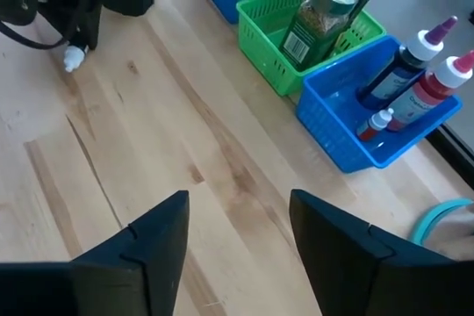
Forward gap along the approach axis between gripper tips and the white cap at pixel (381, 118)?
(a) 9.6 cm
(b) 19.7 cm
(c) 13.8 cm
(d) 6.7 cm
(b)
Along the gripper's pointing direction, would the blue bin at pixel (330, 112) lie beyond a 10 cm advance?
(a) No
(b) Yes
(b)
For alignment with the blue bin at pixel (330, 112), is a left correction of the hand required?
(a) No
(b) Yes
(a)
